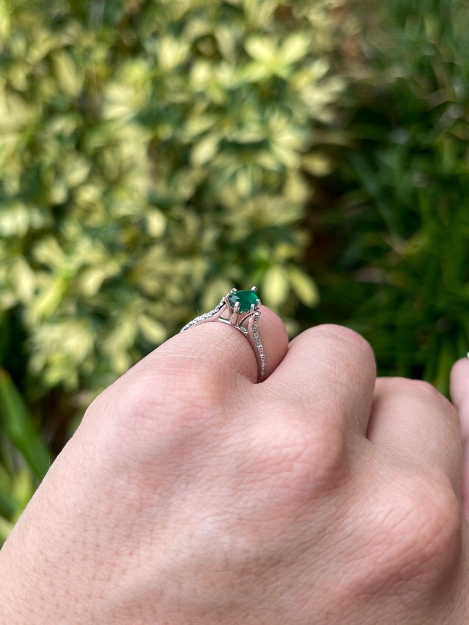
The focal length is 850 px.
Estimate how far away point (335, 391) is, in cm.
14.7
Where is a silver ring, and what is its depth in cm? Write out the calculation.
Location: (239, 318)
Edges: (222, 297), (264, 372)
Size in the image = sqrt((264 - 222)**2 + (372 - 297)**2) = 86 px
Real size ~ 1.6 cm
Distance from the camera = focal length * real size / size in the image = 850 * 1.6 / 86 = 15.8 cm
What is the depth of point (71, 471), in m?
0.142
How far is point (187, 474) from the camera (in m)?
0.137
